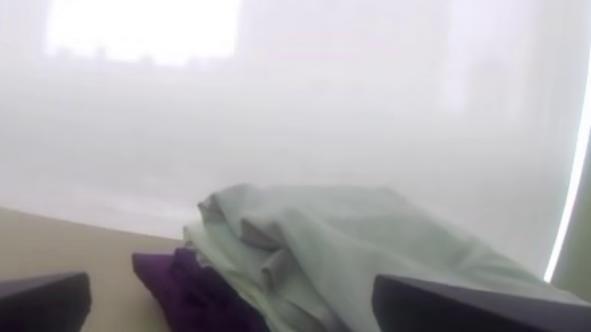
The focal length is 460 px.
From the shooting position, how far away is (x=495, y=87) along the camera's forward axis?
0.682m

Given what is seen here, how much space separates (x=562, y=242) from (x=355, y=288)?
0.707m

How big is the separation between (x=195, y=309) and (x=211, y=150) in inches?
14.50

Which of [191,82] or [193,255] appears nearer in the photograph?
[193,255]

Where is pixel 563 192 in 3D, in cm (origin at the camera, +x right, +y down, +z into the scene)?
(48.8, 4.5, 72.9)

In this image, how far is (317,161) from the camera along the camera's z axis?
2.217ft

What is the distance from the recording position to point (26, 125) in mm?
628

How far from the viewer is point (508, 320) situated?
0.060m

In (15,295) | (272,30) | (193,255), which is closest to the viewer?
(15,295)

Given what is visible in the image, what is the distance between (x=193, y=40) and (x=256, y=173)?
0.700 ft

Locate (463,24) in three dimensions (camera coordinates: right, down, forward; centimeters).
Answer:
(26.6, -21.7, 66.0)

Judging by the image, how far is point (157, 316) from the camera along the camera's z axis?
0.365 m

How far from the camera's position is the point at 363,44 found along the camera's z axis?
0.654 m

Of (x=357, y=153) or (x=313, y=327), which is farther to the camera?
(x=357, y=153)

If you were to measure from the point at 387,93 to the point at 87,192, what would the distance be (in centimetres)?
47.7

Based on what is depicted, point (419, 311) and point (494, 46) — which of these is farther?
point (494, 46)

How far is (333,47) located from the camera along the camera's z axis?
651 millimetres

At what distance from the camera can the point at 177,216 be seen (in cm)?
66.9

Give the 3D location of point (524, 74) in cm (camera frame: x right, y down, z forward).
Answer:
(38.3, -14.9, 68.3)

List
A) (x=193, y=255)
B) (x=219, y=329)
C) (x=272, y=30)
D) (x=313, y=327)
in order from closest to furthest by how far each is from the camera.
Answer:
1. (x=313, y=327)
2. (x=219, y=329)
3. (x=193, y=255)
4. (x=272, y=30)

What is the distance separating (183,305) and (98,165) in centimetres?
40.3

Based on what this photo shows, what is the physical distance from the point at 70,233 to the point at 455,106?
574 millimetres

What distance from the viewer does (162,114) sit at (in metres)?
0.644
